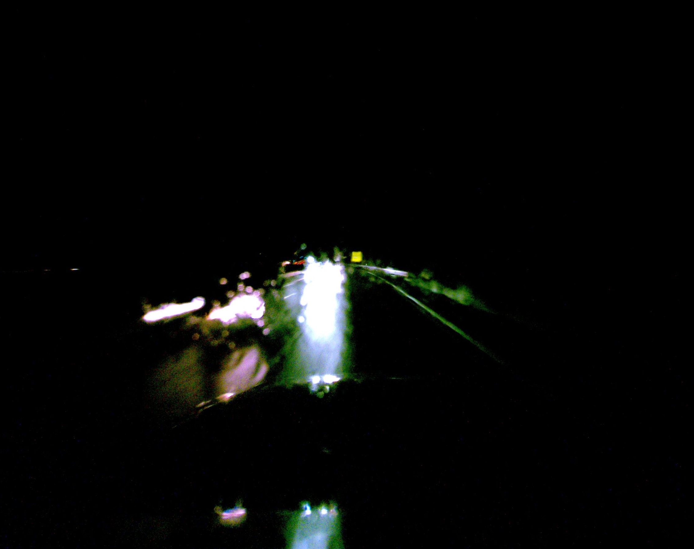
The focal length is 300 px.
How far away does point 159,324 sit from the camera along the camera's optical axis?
879cm

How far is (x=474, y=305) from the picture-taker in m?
7.87

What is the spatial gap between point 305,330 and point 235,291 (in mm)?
1976

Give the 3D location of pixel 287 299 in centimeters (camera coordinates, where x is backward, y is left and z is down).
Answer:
(-976, 192, 80)

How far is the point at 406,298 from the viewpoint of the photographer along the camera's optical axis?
40.1 feet

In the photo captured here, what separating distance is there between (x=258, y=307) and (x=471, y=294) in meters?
5.63

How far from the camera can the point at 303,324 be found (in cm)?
745

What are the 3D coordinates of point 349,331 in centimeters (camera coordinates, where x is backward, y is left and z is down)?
(-676, -6, 125)

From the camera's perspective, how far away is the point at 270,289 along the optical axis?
8.23 m

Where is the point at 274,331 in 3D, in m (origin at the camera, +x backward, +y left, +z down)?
(-7.30, 1.72, 1.34)

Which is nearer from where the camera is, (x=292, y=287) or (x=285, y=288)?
(x=285, y=288)

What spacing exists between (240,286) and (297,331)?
78.3 inches

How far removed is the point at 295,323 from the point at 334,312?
79.8 inches

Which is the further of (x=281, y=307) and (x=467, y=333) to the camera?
(x=281, y=307)

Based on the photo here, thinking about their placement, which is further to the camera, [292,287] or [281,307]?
[292,287]

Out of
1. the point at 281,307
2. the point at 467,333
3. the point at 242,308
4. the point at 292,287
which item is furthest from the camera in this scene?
the point at 292,287

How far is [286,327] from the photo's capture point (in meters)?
7.24

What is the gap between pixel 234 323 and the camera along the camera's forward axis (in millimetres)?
7164

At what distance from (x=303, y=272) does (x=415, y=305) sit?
69.1 meters

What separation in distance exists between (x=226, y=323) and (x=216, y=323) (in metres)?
0.22

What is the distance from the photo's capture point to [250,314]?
7.19 meters

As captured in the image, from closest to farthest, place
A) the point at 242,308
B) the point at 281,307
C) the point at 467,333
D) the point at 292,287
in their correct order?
the point at 467,333 < the point at 242,308 < the point at 281,307 < the point at 292,287

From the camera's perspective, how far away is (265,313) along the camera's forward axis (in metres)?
7.52
